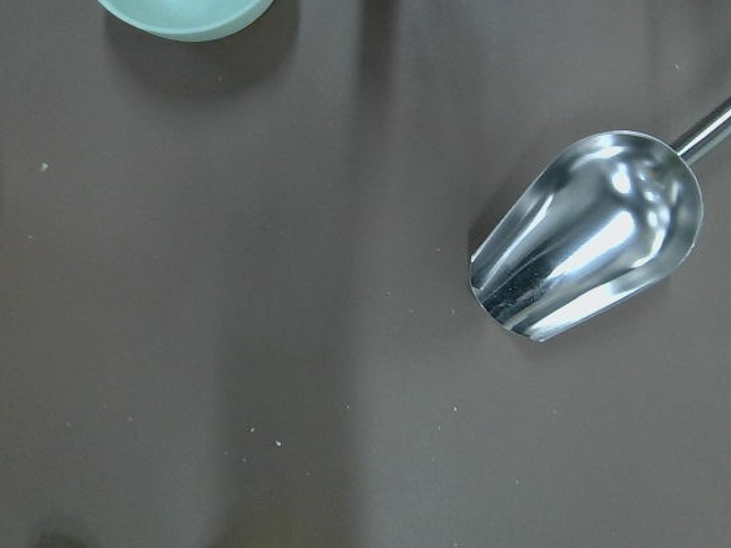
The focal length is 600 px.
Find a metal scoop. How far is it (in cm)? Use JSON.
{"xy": [606, 222], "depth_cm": 37.8}
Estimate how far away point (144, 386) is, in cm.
39.9
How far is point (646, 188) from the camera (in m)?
0.372
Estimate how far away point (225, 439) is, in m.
0.396
